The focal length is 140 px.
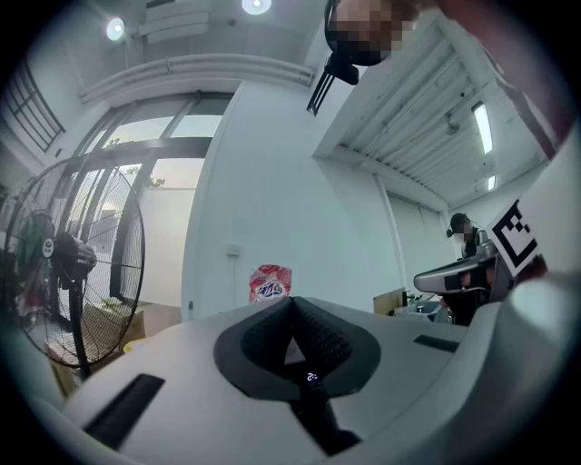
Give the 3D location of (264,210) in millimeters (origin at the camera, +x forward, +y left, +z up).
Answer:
(1204, 233, 193)

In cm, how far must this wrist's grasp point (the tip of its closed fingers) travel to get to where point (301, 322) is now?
2.3

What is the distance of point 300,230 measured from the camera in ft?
4.125

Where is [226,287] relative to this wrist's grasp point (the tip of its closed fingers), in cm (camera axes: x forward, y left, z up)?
(82.3, 48.8, -36.4)

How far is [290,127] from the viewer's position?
1695mm

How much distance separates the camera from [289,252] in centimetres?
116.0

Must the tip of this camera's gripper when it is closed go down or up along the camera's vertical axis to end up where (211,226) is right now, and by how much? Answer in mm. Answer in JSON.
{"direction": "up", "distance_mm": 96}

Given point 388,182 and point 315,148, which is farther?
point 388,182

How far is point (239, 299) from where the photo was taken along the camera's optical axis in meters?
0.935

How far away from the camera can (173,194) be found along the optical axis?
1.291 metres

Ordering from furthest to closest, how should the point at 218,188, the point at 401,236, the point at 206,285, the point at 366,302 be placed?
the point at 401,236 → the point at 366,302 → the point at 218,188 → the point at 206,285

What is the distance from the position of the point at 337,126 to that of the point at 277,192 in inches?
38.02

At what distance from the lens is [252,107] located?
1642mm

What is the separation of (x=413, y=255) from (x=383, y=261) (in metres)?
1.216

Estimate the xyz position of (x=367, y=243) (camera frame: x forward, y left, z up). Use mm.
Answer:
(1489, -898, -142)

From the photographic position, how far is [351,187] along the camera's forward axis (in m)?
1.691

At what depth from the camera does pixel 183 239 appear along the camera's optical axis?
1.189 meters

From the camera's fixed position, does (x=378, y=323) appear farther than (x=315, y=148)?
No

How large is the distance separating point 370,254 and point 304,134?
184.2 centimetres

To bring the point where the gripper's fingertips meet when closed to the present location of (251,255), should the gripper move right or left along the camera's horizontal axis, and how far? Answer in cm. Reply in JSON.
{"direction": "left", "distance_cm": 31.6}

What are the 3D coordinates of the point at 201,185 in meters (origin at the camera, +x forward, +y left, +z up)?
(1.083, 0.801, 0.418)

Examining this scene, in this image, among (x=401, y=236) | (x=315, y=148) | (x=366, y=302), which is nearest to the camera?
(x=366, y=302)

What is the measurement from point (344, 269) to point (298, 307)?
4.385 ft

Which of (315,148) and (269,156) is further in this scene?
(315,148)

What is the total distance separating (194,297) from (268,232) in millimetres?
774

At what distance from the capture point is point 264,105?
5.690 ft

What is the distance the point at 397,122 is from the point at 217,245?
8.310ft
